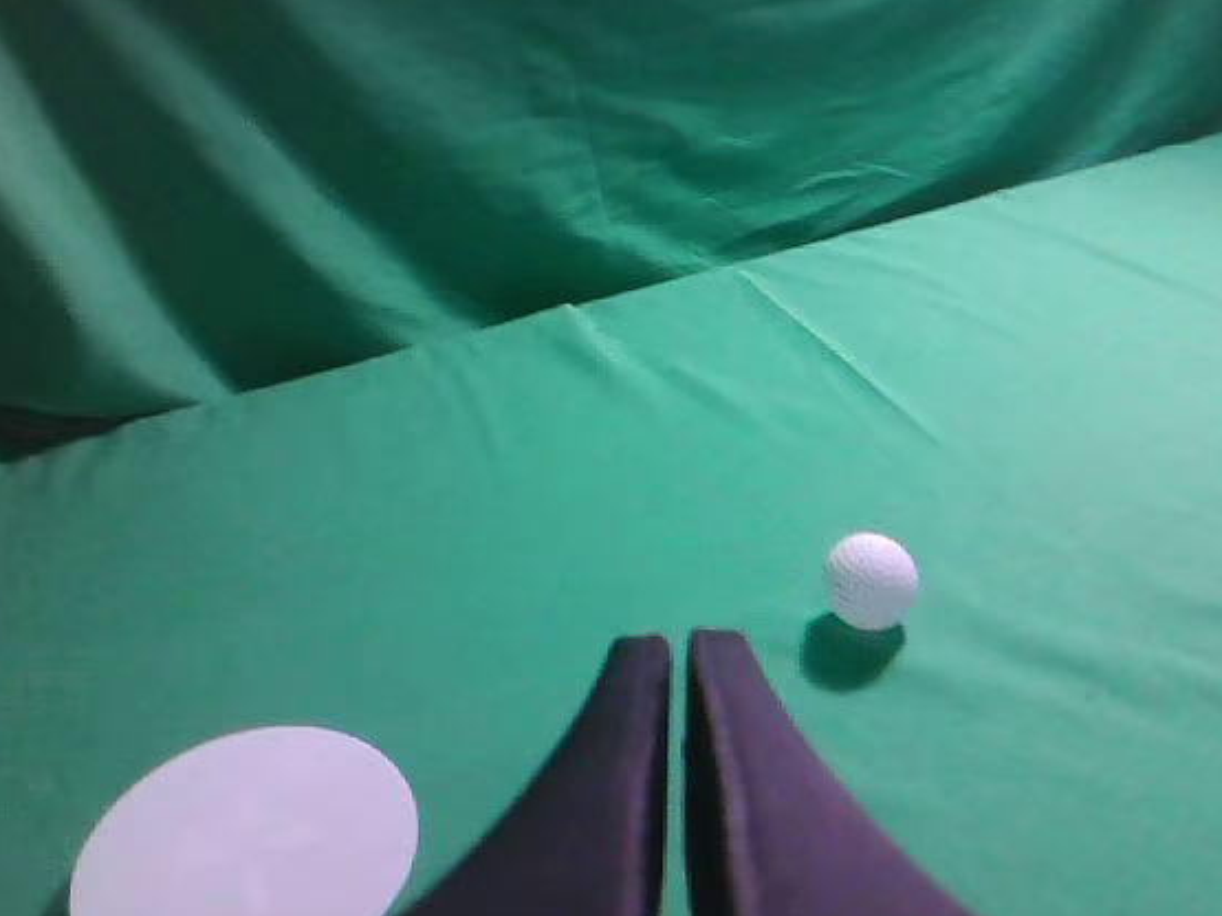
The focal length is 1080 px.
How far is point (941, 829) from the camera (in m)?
0.38
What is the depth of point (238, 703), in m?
0.47
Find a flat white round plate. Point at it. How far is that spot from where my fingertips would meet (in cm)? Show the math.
Where the fingertips would meet: at (683, 714), depth ≈ 12.0 cm
Flat white round plate: at (247, 855), depth ≈ 39.1 cm
Ahead = object depth − fingertip depth = 39.1 − 12.0 = 27.1 cm
Right of the fingertips ≈ -15.1 cm
Down from the fingertips ≈ 12.1 cm
Total distance = √(ahead² + right² + down²) = √(27.1² + (-15.1)² + 12.1²) = 33.3 cm
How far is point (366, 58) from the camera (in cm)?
69.4
